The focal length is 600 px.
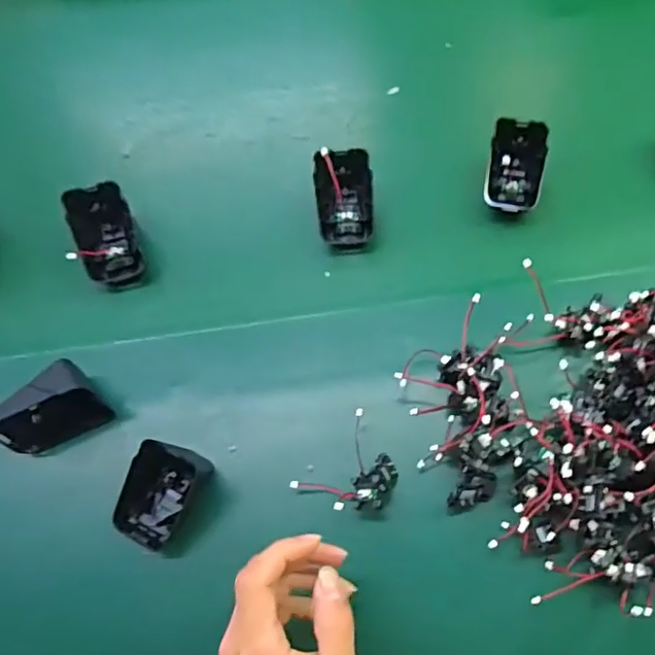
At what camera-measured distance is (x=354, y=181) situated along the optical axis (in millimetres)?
501

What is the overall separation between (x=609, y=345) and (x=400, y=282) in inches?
6.98

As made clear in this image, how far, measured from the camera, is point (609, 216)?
84.9cm

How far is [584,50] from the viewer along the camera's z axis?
2.539ft

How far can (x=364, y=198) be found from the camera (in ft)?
1.638

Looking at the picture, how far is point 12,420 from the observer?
43.5cm

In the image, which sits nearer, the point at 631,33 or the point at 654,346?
the point at 654,346

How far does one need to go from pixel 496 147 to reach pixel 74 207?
1.041ft

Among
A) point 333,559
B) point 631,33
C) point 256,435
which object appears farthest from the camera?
point 631,33

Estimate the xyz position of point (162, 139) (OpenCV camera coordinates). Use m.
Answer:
(-0.124, -0.141, 0.539)

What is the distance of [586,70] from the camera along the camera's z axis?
784 millimetres

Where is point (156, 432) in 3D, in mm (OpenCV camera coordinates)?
(-121, 80, 458)

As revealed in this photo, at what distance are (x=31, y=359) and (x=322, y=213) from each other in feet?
0.877

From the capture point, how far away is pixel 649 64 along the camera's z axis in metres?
0.769

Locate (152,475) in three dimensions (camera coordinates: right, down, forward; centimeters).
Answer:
(-11.4, 10.2, 41.8)

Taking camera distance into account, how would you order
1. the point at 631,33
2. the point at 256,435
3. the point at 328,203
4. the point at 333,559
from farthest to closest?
the point at 631,33 > the point at 328,203 > the point at 256,435 > the point at 333,559

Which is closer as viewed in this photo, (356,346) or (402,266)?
(356,346)

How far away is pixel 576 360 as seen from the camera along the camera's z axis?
0.424 meters

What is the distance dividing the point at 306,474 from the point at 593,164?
643 mm

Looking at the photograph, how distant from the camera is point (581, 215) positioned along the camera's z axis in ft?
2.814

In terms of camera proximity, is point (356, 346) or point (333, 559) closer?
point (333, 559)

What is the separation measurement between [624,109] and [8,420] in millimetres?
783

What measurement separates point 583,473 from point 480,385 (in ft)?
0.300
